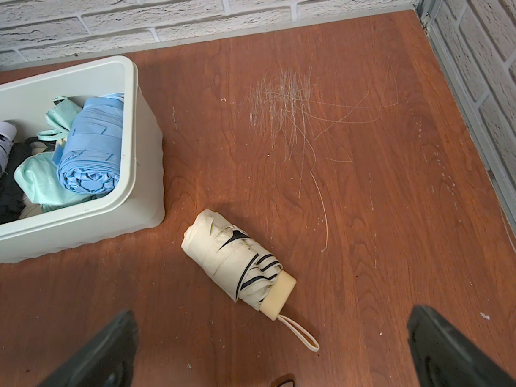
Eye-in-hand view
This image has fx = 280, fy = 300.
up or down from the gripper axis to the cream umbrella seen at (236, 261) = down
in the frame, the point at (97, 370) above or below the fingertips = below
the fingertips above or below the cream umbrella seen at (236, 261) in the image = below
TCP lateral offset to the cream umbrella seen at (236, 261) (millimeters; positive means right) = -56
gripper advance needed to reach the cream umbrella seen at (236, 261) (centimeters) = 20
